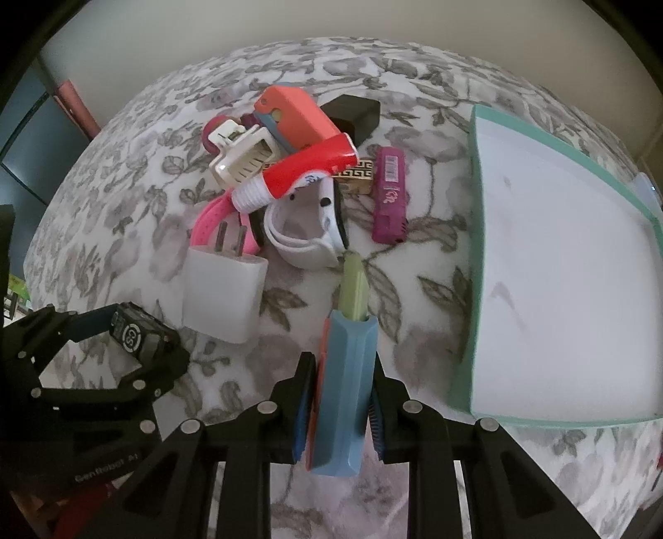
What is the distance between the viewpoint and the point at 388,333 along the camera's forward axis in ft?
0.43

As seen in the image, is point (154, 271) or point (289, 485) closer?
point (289, 485)

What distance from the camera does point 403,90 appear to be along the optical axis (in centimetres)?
20.5

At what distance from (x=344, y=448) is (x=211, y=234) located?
15.8 centimetres

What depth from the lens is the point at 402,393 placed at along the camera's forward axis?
0.284 ft

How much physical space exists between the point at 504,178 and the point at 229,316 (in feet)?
0.70

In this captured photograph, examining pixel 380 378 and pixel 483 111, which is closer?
pixel 380 378

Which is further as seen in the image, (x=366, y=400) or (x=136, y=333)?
(x=136, y=333)

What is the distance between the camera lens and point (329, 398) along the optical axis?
0.09m

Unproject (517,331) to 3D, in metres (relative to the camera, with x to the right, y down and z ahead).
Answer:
(0.104, 0.023, 0.119)

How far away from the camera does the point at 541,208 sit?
0.14m

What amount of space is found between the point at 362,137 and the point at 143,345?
207 millimetres

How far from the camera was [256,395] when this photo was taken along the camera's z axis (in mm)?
126

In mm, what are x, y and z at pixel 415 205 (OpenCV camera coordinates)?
(52, -57, 155)

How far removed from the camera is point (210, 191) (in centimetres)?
18.1

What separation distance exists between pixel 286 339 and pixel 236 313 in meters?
0.03

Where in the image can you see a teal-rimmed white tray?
(477, 249)

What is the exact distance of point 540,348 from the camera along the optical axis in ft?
0.37
